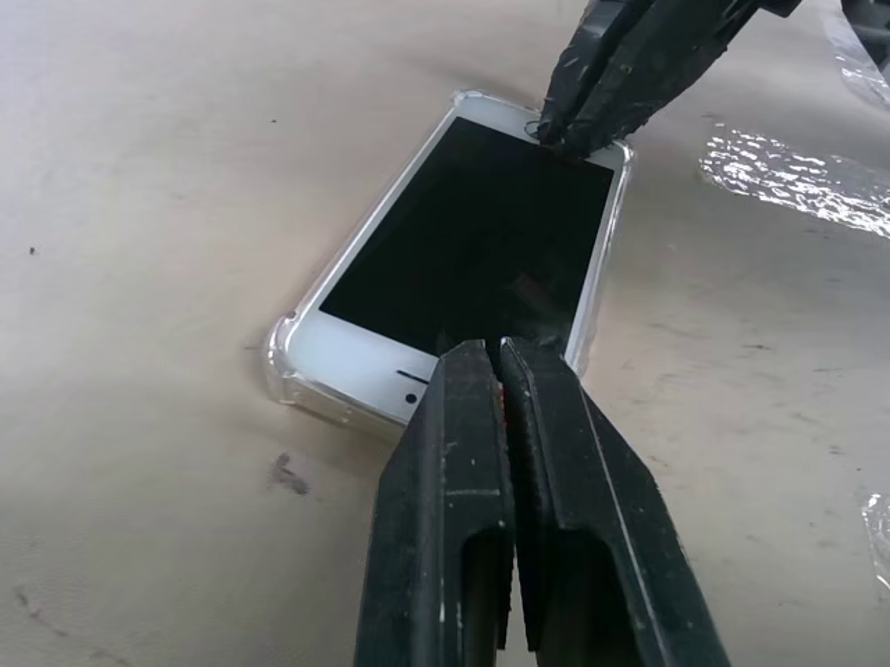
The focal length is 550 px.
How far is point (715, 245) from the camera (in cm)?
15.1
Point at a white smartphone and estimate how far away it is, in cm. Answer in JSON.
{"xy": [483, 243], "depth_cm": 13.4}
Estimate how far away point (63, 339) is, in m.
0.101
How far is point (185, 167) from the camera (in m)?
0.135
